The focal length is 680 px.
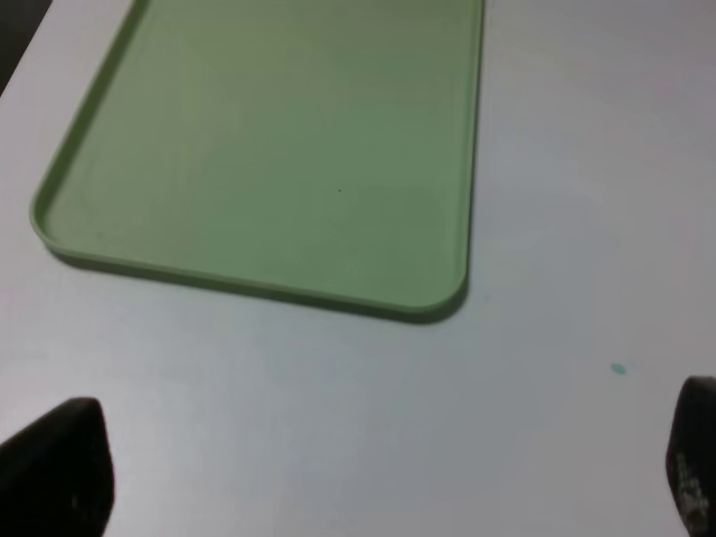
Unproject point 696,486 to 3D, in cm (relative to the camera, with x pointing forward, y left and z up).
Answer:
(11.4, -5.6, -3.6)

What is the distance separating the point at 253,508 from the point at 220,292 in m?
0.126

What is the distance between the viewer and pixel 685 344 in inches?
16.25

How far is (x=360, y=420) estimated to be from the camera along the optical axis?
1.203ft

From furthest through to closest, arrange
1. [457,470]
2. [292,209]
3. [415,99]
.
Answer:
1. [415,99]
2. [292,209]
3. [457,470]

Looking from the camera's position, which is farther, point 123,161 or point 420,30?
point 420,30

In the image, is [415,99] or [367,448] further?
[415,99]

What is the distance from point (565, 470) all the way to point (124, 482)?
0.226 m

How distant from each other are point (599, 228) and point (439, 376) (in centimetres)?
16.1

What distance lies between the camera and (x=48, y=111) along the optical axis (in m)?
0.465

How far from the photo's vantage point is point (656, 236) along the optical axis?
1.498 feet

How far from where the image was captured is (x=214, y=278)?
400 mm

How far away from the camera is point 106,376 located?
367 millimetres

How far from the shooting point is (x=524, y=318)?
1.351ft

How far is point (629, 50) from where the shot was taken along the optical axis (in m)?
0.562

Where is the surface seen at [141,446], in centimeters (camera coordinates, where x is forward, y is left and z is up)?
(34.8, 11.3, -8.8)

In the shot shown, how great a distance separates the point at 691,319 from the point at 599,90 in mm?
204
